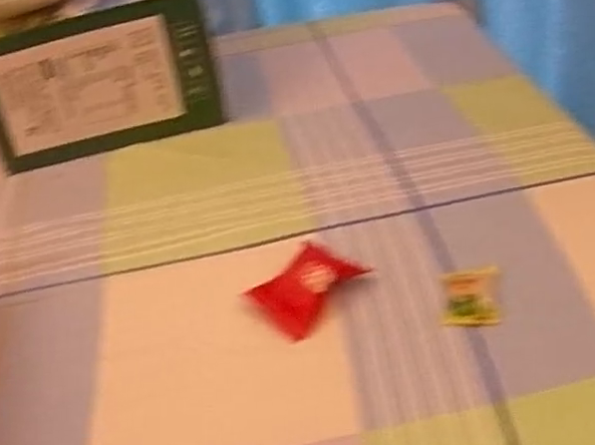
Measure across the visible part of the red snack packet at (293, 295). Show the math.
Actual size: about 5.3 cm
Edges: (271, 319), (333, 255)
Size in pixels = sqrt((333 - 271)^2 + (319 - 255)^2) = 89 px
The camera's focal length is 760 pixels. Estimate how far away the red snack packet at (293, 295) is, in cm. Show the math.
Distance from the camera = focal length * actual size / size in pixels = 760 * 5.3 / 89 = 45.3 cm
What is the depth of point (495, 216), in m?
0.477
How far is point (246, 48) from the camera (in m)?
0.772
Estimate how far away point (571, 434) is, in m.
0.341
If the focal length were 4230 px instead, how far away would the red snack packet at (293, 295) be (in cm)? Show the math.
Distance from the camera = focal length * actual size / size in pixels = 4230 * 5.3 / 89 = 251.9 cm
